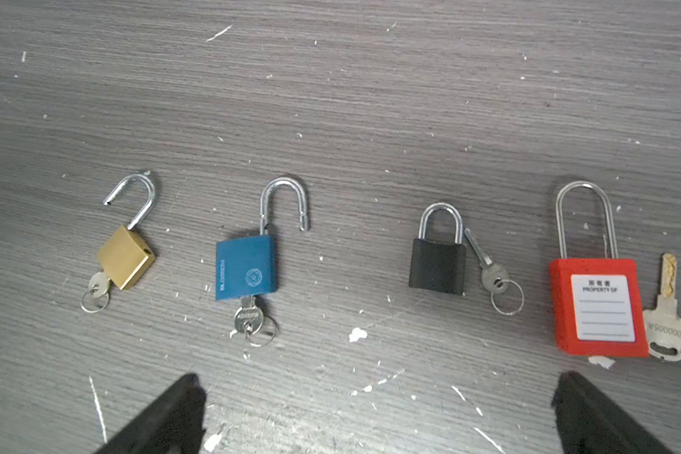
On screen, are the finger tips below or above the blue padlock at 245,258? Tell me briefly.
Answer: The finger tips appear below the blue padlock at 245,258 in the picture.
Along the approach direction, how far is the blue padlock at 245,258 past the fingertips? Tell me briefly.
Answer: 12.4 cm forward.
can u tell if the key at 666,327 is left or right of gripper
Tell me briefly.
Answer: That's right.
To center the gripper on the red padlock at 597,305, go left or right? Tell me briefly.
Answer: The red padlock at 597,305? right.
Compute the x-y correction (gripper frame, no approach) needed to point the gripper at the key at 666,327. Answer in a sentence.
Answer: It's 15.5 cm to the right and 6.5 cm down in the gripper's frame.
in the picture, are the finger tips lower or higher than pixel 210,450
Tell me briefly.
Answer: The finger tips are higher in the picture.
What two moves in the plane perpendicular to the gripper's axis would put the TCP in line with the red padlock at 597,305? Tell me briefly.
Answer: Go 11.2 cm to the right and 4.8 cm down.
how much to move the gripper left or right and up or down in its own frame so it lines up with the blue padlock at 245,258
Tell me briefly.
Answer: You'd move 8.4 cm to the left and 5.4 cm down.
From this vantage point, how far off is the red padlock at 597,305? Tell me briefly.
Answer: Close to 18.6 cm.
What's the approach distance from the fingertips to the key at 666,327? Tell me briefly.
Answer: Close to 7.9 cm.
